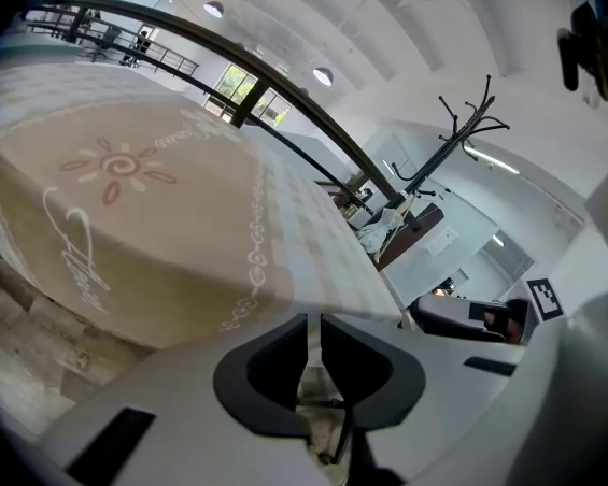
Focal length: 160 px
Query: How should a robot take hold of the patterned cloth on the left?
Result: Pinch an edge or fold gently and lift slowly so that it doesn't snag or drag anything with it.
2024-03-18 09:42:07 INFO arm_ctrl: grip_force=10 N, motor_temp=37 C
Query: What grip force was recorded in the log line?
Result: 10 N
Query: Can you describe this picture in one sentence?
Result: A wide-angle view from a gripper shows a beige patterned cloth draped over a surface in a bright room with a white ceiling and a black coat stand.
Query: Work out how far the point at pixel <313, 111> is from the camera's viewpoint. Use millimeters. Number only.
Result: 645
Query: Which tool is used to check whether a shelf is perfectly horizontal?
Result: A spirit level
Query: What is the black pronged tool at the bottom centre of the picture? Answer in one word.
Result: Gripper
